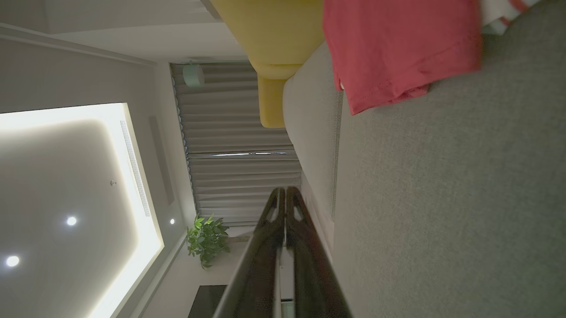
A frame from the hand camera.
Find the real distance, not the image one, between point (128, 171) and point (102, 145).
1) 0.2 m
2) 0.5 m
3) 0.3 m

2

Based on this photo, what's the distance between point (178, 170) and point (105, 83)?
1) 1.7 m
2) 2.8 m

1

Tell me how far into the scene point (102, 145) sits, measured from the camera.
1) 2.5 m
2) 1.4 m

1

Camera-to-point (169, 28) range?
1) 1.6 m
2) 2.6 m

1

